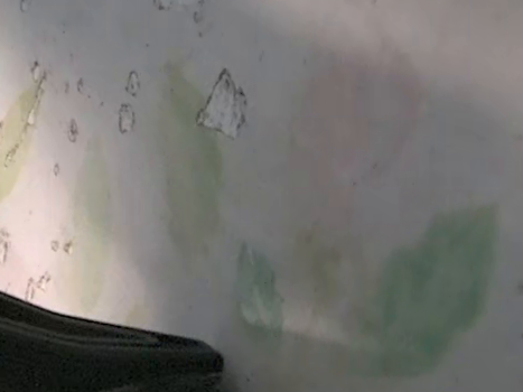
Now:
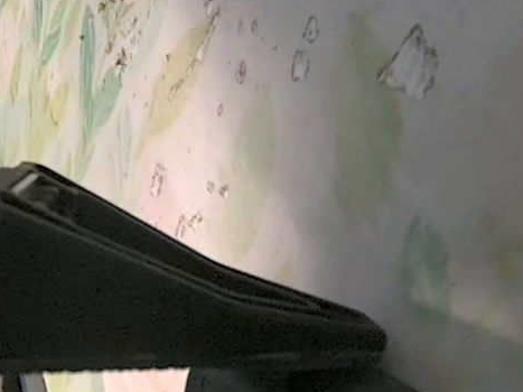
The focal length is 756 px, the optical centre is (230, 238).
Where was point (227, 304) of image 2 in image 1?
[65, 347]
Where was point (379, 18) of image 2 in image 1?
[191, 66]
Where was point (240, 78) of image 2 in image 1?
[72, 137]
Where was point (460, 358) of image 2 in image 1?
[297, 367]
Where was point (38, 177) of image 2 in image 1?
out of view
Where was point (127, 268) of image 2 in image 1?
out of view
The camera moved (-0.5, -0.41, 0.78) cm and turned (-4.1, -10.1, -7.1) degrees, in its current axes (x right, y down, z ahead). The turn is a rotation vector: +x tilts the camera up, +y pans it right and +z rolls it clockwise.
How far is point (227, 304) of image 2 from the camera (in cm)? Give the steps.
Same point in image 1: (65, 347)
Lens distortion: small, but non-square pixels can throw off triangulation
Estimated depth ≈ 12.8 cm
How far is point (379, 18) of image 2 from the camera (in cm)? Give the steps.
Same point in image 1: (191, 66)
Lens distortion: small, but non-square pixels can throw off triangulation
Estimated depth ≈ 16.1 cm
